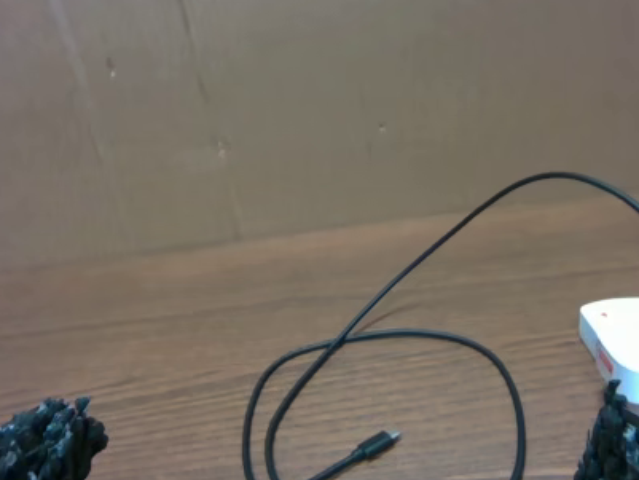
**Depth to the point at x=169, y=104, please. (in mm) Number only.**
600

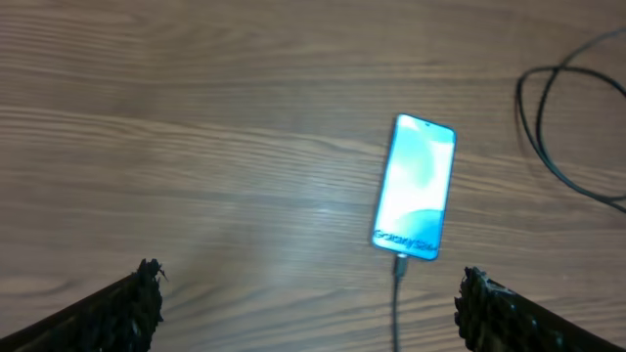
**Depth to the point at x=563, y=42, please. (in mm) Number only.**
449

